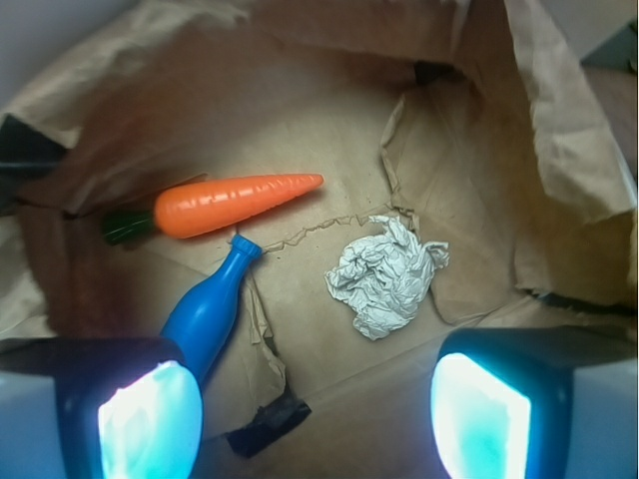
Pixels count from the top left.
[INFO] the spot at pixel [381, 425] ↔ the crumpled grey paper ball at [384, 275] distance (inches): 4
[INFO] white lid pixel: No white lid visible
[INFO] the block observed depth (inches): No block visible
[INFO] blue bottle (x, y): [207, 313]
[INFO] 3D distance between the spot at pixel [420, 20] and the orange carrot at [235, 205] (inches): 5
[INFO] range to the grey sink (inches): Grey sink not found
